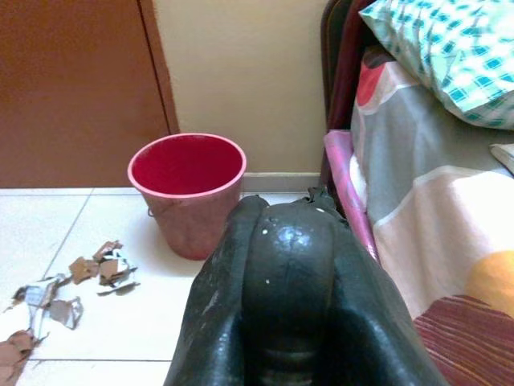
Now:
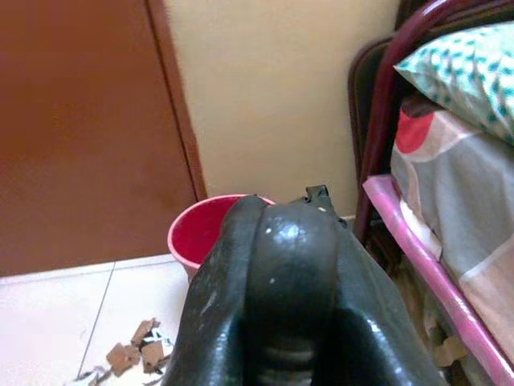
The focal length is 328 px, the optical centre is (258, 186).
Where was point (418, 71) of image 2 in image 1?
[379, 17]
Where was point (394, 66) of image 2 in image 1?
[360, 12]
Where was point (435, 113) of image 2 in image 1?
[386, 64]
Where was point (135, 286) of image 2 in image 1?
[107, 211]
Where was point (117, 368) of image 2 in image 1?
[76, 277]
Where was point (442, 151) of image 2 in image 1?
[383, 102]
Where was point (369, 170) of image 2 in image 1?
[334, 123]
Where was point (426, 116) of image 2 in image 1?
[378, 66]
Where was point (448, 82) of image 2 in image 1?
[398, 29]
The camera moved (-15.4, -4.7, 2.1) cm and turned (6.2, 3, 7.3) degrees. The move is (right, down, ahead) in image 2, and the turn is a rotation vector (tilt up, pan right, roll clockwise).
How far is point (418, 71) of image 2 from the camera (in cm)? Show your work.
Match in image 1: (379, 17)
Lens distortion: small
Corrected for the turn = (379, 17) rotated by (-6.2, -3, -7.3) degrees = (336, 50)
Disparity in x = 336 - 418 = -82 px
Pixels from centre = 336 - 258 = 78 px
Depth = (focal length × move right - pixels from centre × move ahead) / disparity = (328 × (-15.4) - 78 × 2.1) / (-82) = (-5051.2 - 163.8) / (-82) = -5215 / (-82) = 63.6 cm
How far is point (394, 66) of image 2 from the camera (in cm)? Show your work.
Match in image 1: (360, 12)
Lens distortion: small
Corrected for the turn = (360, 12) rotated by (-6.2, -3, -7.3) degrees = (318, 47)
Disparity in x = 318 - 394 = -76 px
Pixels from centre = 318 - 258 = 60 px
Depth = (focal length × move right - pixels from centre × move ahead) / disparity = (328 × (-15.4) - 60 × 2.1) / (-76) = (-5051.2 - 126) / (-76) = -5177.2 / (-76) = 68.1 cm
